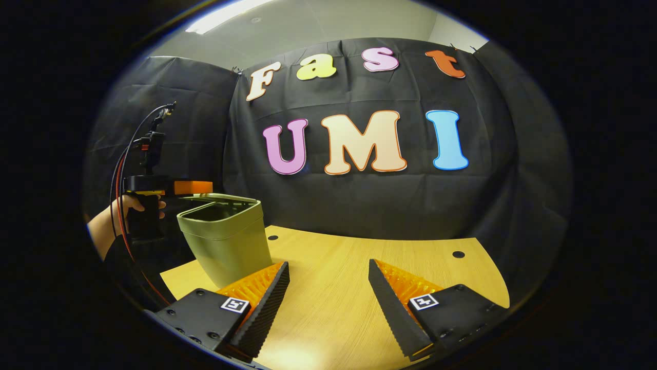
**How far is point (422, 147) from me, looking through this camera? No need to be exact. Say it as you would aloud.**
sixty-three centimetres

**Of point (259, 253) and point (215, 180), which one is farther from the camera?**
point (215, 180)

**Depth reading at point (447, 257)? No need to be exact. Say it as you would aloud.**
forty-eight centimetres

**Now determine: point (209, 119) or point (361, 287), which is farther from the camera?**
point (209, 119)

**What distance is point (214, 285) from the camera at? No need to be exact. Say it as you would aloud.**
thirty-nine centimetres

